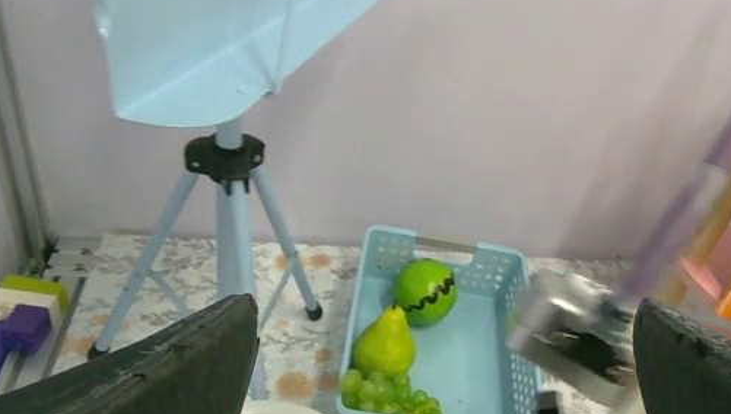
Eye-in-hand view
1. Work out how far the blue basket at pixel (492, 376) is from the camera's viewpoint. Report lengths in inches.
I'd estimate 29.1 in.
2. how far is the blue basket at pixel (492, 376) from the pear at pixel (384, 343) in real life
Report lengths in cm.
15.7 cm or so.
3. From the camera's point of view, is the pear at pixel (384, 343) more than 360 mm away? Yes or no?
Yes
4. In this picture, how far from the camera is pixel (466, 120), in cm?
It's 79.4 cm away.
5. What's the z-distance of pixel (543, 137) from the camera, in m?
It's 0.815 m away.
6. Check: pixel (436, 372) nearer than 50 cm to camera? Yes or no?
No
